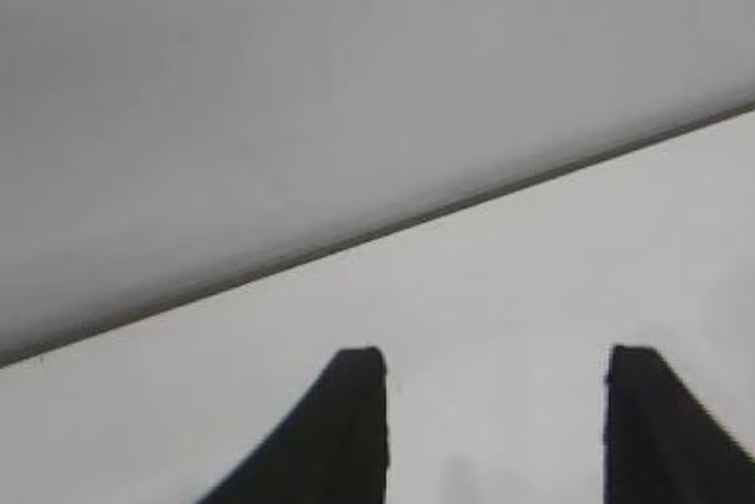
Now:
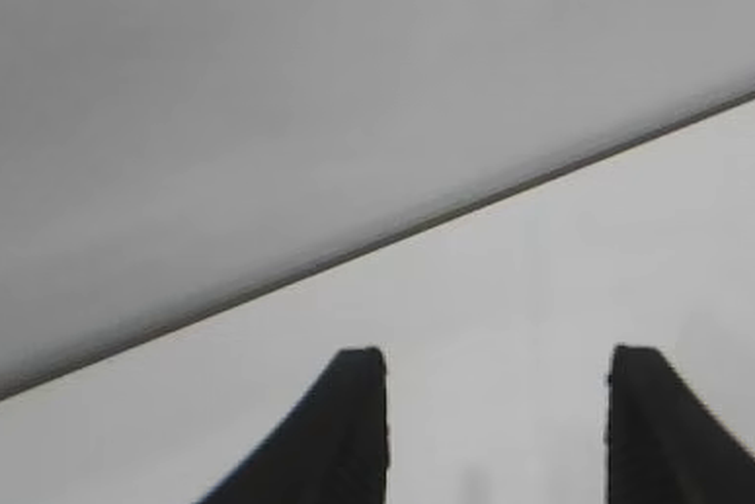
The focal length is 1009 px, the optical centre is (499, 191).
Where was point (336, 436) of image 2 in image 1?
on the gripper
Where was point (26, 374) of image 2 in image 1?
out of view
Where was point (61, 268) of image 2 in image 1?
out of view
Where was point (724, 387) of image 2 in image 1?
hidden
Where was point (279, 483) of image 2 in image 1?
on the gripper
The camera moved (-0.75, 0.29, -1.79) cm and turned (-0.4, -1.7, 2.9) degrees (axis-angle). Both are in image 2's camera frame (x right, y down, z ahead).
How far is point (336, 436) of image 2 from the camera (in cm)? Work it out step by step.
In image 1: it moves with the camera, so can't triangulate
Estimated depth ~ 9.6 cm
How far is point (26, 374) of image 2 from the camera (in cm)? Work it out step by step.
In image 1: out of view, so can't triangulate
Estimated depth ~ 32.4 cm
